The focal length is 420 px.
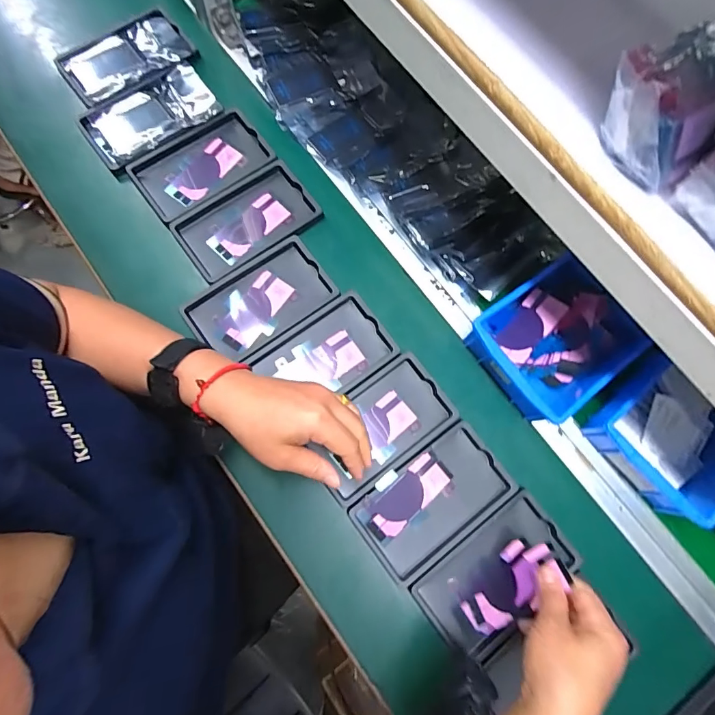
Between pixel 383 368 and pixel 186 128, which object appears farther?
pixel 186 128

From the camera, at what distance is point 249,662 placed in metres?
0.667

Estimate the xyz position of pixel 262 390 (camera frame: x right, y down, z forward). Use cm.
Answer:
(-7.5, 2.6, 33.7)

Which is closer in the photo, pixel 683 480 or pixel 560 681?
pixel 560 681

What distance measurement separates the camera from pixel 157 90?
53.2 cm

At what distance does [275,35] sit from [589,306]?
533 millimetres

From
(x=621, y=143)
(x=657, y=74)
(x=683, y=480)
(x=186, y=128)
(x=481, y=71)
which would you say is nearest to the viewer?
(x=657, y=74)

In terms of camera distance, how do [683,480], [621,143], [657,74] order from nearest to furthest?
[657,74]
[621,143]
[683,480]

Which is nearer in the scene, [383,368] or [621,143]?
[621,143]

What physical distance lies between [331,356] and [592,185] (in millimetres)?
291

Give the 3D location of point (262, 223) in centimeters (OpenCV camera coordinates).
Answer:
(-11.4, -16.1, 51.1)

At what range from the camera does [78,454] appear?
0.255m

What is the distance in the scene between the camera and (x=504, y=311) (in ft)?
1.595

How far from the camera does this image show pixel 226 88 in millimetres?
552

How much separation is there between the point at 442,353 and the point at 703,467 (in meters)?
0.306

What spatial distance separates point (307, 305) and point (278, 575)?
382 millimetres

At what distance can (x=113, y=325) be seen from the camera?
36.4 cm

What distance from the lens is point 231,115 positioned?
532 mm

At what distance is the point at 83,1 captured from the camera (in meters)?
0.650

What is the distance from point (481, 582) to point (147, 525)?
319 mm

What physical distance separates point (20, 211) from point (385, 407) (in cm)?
123.2

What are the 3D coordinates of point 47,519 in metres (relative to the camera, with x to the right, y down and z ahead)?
(-0.160, 0.084, 0.219)

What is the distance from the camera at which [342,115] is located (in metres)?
0.552
